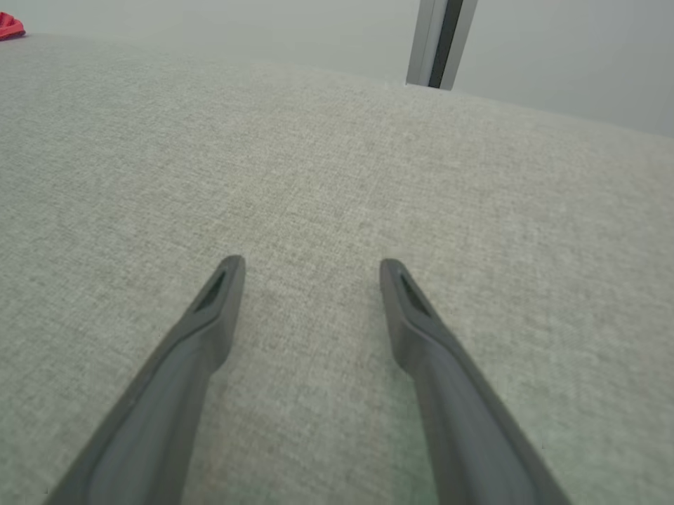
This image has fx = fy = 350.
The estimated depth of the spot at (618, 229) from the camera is 14.4 cm.
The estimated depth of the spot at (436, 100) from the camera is 22.7 cm.
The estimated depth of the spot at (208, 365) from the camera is 7.7 cm.
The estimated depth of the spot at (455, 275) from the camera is 12.1 cm.
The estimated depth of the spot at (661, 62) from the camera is 42.3 cm.
